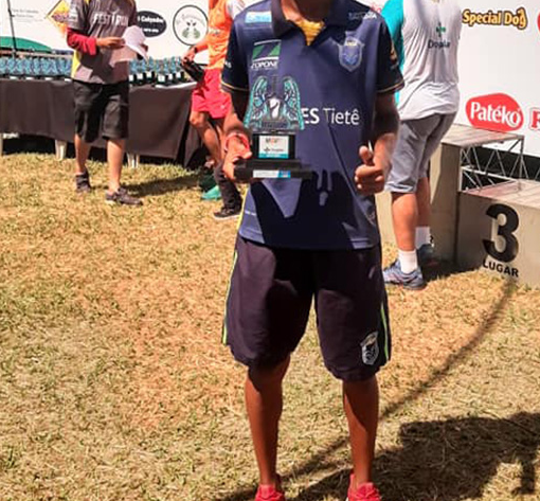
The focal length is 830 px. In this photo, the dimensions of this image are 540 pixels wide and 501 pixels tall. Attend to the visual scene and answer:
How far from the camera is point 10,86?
8.70 metres

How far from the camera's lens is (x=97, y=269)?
5478 mm

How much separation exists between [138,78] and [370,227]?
20.4 feet

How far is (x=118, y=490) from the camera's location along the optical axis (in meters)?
3.11

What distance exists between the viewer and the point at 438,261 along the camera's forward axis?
224 inches

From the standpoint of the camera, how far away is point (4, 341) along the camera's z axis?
437 centimetres

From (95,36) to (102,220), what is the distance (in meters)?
1.55

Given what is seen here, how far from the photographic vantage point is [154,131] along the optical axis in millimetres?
8317

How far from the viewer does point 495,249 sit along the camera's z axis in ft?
17.6

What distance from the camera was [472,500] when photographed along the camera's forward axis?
9.92 ft

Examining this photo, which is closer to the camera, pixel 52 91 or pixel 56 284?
pixel 56 284

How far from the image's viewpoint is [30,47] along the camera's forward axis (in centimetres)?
1124

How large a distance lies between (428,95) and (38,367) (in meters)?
2.67

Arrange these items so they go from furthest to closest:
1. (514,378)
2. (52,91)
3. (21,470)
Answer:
1. (52,91)
2. (514,378)
3. (21,470)

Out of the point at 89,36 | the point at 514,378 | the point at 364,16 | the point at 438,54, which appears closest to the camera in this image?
the point at 364,16

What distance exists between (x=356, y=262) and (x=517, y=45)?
4.83 m

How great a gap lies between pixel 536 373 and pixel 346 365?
1.79 metres

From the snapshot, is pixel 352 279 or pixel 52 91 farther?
pixel 52 91

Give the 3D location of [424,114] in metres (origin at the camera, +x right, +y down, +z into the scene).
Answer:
(0.92, -0.81, 4.91)

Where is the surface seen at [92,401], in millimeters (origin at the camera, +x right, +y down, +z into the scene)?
(-778, 663, 3770)

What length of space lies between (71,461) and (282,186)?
5.05 feet

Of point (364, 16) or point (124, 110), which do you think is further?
point (124, 110)

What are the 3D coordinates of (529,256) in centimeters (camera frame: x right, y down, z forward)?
(163, 4, 514)
